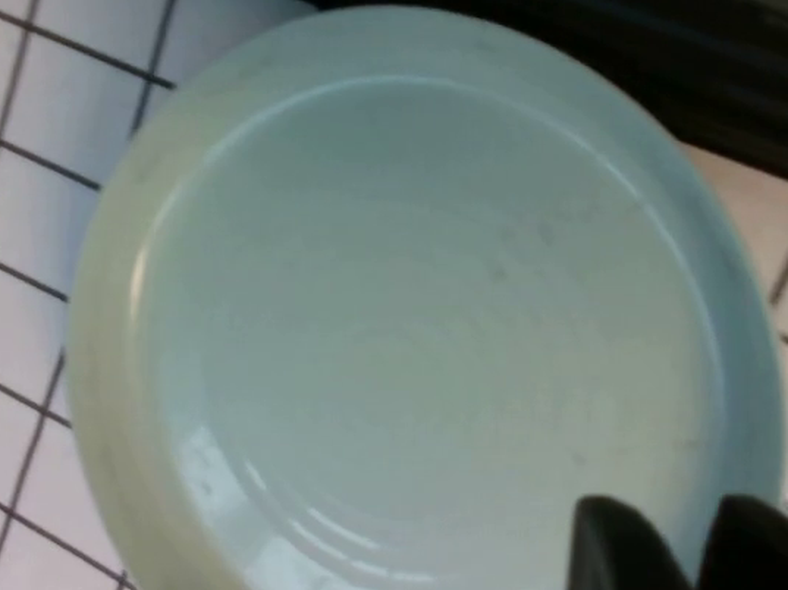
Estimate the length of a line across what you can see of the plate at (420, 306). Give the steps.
Actual span ≈ 21.8 cm
Edge pixels: (69, 332), (771, 332)
Span in the image = 771 - 69 = 702 px
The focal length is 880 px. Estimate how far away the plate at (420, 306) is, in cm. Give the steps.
Depth = focal length · actual span / span in the image = 880 · 21.8 / 702 = 27.3 cm
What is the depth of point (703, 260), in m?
0.25
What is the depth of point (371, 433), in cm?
29.1
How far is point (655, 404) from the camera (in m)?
0.26
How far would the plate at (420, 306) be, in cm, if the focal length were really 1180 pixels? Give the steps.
Depth = focal length · actual span / span in the image = 1180 · 21.8 / 702 = 36.6 cm
